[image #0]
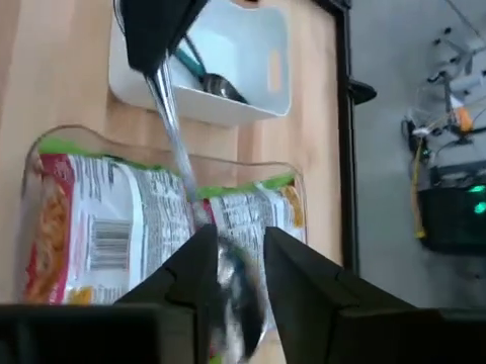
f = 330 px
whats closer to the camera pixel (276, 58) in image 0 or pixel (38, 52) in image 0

pixel (38, 52) in image 0

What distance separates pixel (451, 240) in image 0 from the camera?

about 2766 millimetres

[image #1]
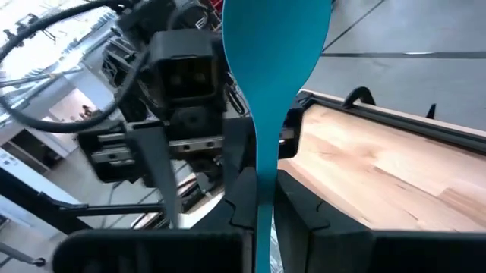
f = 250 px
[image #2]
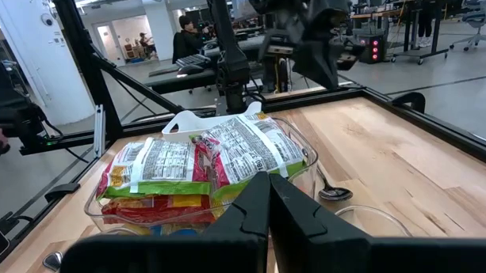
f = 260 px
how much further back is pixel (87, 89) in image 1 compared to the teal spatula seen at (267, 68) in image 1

about 4383 millimetres

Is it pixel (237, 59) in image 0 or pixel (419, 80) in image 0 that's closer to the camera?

pixel (237, 59) in image 0

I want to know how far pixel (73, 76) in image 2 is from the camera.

about 3593 millimetres

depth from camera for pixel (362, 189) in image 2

about 378 millimetres

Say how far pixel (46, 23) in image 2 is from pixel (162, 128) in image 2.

about 3767 millimetres

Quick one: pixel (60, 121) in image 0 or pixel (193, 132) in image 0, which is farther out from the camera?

pixel (193, 132) in image 0

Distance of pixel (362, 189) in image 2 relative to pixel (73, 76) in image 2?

about 4195 millimetres

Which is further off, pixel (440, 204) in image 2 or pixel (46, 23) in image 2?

pixel (46, 23) in image 2

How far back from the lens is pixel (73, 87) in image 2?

about 3632 millimetres

